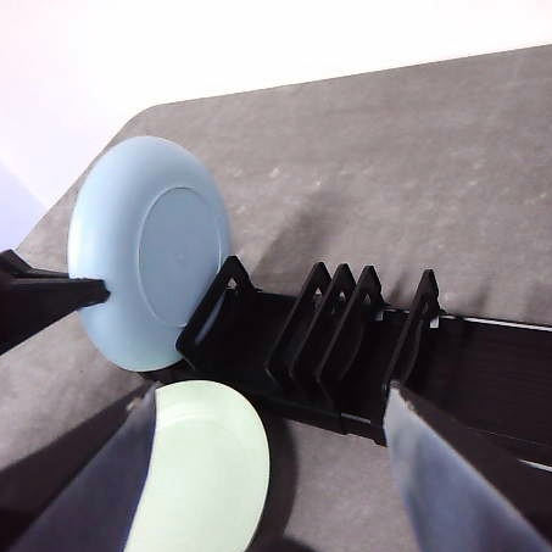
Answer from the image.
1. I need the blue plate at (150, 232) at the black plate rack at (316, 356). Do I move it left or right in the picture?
right
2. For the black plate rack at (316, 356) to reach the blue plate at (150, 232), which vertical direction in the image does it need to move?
up
